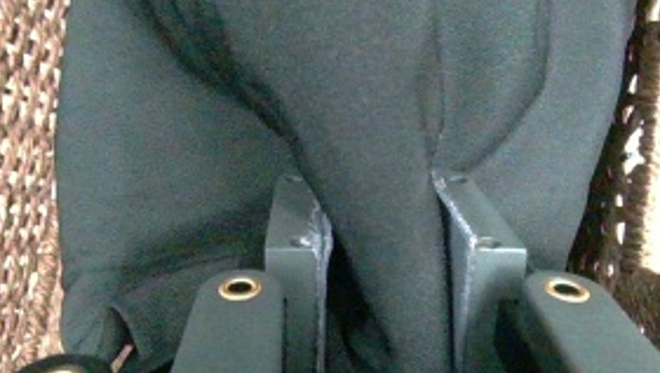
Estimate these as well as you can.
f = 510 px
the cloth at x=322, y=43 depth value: 79 mm
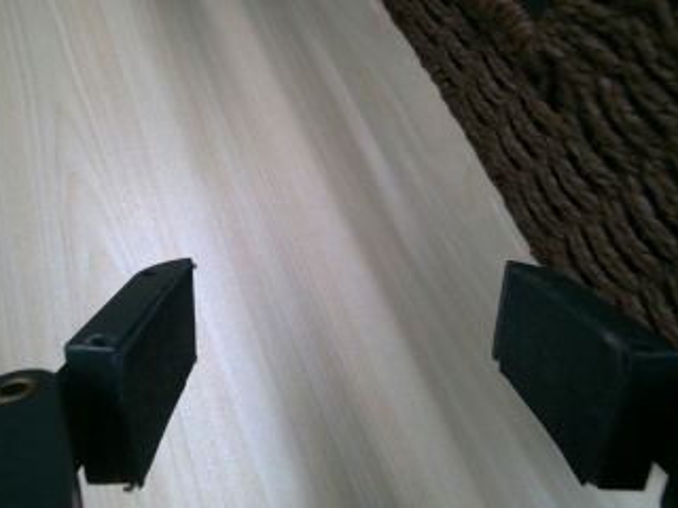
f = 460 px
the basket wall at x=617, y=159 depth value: 141 mm
